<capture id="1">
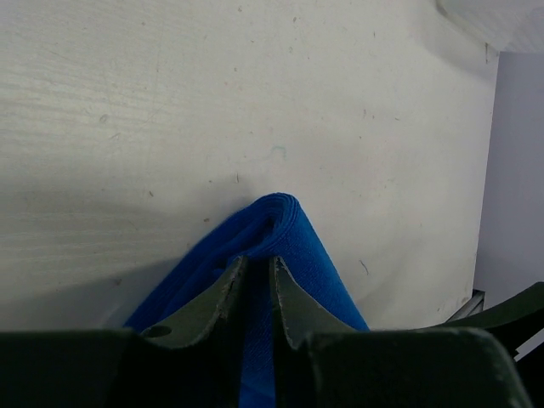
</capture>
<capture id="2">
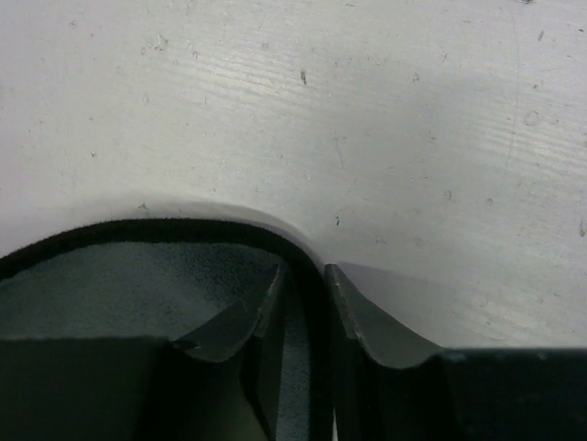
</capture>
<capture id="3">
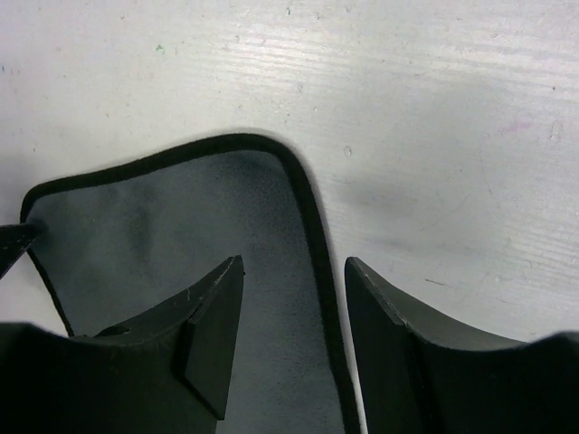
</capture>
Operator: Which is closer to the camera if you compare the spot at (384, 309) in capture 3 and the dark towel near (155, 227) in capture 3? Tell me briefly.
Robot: It's the spot at (384, 309) in capture 3.
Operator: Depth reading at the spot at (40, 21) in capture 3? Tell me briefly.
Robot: 0.243 m or so.
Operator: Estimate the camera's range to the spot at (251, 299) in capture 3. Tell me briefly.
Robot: I'd estimate 0.242 m.
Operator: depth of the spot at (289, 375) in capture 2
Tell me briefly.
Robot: About 0.161 m.
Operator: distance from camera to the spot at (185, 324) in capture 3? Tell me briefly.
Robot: It's 0.078 m away.
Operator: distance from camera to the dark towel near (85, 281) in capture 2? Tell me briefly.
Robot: Looks like 0.177 m.
